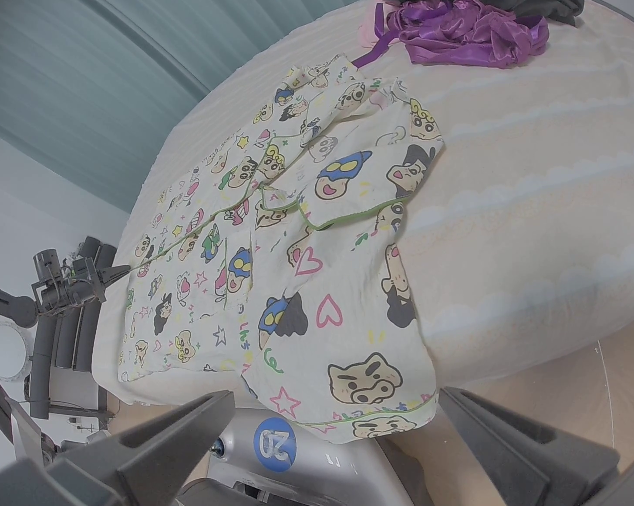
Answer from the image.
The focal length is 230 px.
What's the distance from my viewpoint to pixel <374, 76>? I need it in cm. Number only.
27.8
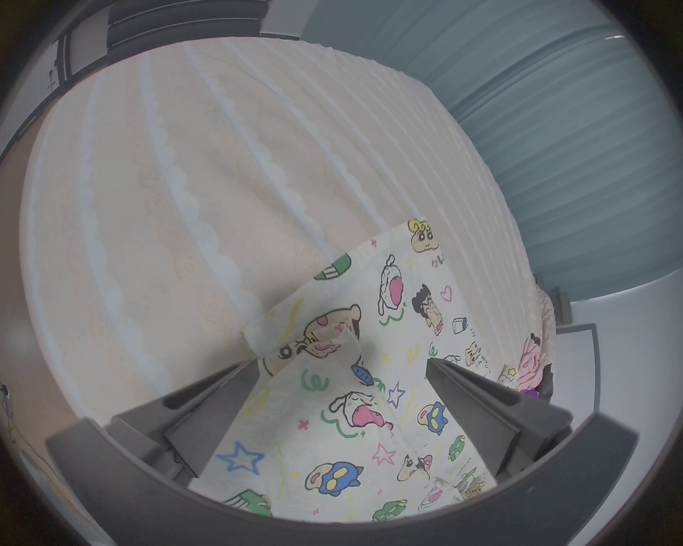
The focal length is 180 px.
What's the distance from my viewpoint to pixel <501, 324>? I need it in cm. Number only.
33.8
